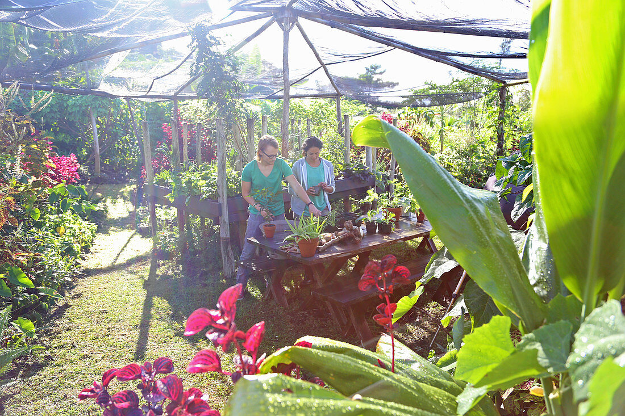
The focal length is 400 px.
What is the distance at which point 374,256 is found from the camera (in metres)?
5.18

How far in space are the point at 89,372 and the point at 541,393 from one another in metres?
3.04

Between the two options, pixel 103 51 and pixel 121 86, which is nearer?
pixel 103 51

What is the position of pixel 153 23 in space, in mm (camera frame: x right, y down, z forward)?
(-1430, -1656, 3580)

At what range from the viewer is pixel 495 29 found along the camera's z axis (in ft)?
11.4

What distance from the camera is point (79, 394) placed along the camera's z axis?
0.75 meters

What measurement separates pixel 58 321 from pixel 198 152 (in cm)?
400

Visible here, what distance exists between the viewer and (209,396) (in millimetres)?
2588

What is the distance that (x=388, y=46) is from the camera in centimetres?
502

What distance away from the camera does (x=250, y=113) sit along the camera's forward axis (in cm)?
589

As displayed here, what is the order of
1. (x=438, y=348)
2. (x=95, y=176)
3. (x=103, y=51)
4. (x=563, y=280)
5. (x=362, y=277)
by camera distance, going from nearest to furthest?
(x=563, y=280), (x=362, y=277), (x=438, y=348), (x=103, y=51), (x=95, y=176)

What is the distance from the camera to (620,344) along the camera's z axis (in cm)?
36

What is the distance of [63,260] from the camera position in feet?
13.5

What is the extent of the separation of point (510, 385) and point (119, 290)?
4.48m

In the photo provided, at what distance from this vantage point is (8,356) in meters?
1.91

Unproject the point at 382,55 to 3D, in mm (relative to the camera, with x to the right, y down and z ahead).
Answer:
(984, -2144, 5598)

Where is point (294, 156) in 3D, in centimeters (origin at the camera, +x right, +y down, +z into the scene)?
(-29, -82, 637)

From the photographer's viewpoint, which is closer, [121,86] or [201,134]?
[121,86]

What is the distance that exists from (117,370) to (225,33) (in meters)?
4.66

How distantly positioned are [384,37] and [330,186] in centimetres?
178

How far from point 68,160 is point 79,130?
20.2ft

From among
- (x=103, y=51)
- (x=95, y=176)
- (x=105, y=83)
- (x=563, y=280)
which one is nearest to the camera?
(x=563, y=280)

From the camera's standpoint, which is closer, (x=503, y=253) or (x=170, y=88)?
(x=503, y=253)
